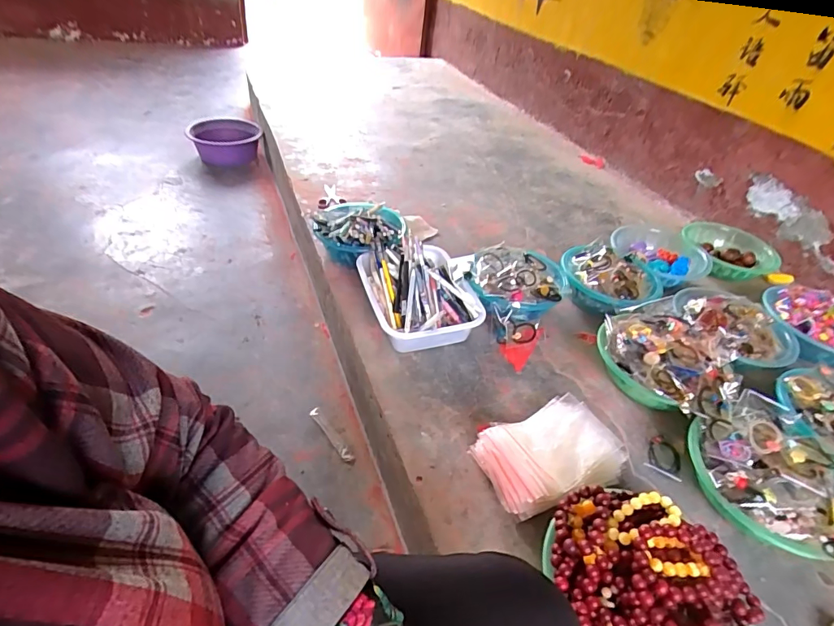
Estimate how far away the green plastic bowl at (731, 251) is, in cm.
122.7
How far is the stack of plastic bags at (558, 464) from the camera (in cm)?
72.0
